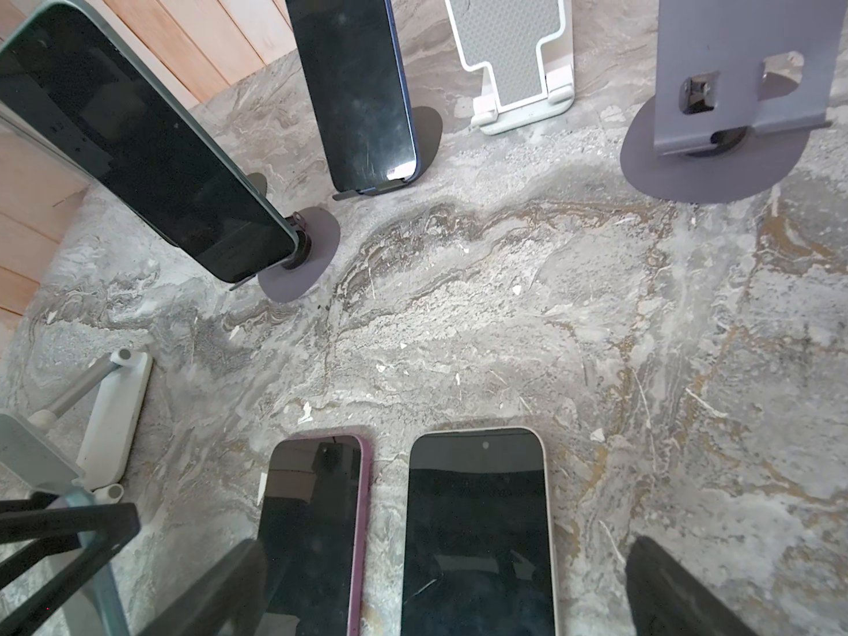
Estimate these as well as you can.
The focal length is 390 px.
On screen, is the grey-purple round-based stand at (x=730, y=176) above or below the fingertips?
above

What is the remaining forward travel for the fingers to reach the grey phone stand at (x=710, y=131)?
0.121 metres

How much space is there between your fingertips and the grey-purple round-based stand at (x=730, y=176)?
0.216 metres

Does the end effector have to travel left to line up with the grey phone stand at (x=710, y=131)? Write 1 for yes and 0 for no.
0

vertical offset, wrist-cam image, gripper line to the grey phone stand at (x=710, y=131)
up 0.088 metres

